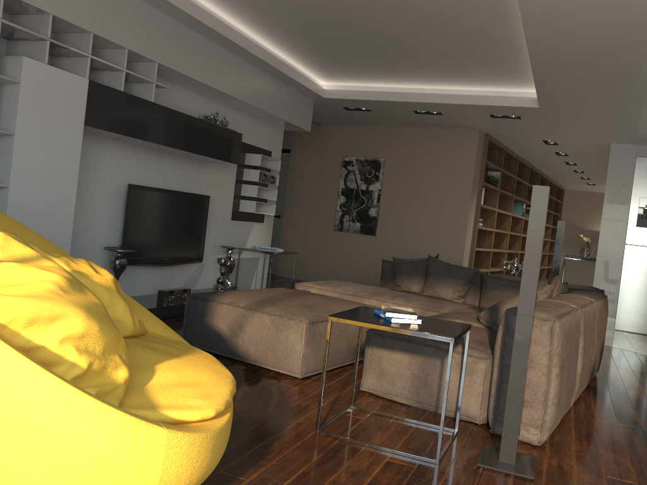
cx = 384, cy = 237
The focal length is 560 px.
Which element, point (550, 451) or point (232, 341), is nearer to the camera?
point (550, 451)

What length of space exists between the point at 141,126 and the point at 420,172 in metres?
4.40

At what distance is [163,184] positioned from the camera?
523 cm

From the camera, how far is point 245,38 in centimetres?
517

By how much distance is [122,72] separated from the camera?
13.6 feet

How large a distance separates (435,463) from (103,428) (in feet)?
5.03

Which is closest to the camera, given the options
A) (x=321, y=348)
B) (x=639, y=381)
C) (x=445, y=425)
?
(x=445, y=425)

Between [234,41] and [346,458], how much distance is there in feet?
13.0

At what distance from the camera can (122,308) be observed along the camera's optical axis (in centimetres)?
219

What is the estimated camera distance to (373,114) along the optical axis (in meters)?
7.53

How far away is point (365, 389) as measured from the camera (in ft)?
10.8

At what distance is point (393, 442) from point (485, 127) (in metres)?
5.59

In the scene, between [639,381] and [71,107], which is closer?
[71,107]

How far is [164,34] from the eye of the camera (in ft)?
14.7

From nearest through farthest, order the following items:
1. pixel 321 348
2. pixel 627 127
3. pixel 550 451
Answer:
pixel 550 451 → pixel 321 348 → pixel 627 127

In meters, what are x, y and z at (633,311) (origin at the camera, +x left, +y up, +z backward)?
(-3.31, -0.99, -7.40)

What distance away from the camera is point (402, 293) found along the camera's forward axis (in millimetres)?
5015

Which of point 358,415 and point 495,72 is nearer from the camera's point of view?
point 358,415

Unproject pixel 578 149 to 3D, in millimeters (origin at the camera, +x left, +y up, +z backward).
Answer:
(-2886, 1305, -8273)

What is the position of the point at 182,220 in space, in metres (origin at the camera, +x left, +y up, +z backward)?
(1.94, 0.16, -5.34)

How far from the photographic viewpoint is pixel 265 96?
19.7 ft

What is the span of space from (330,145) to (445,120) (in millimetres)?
2175

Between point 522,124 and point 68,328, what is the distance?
6.34m
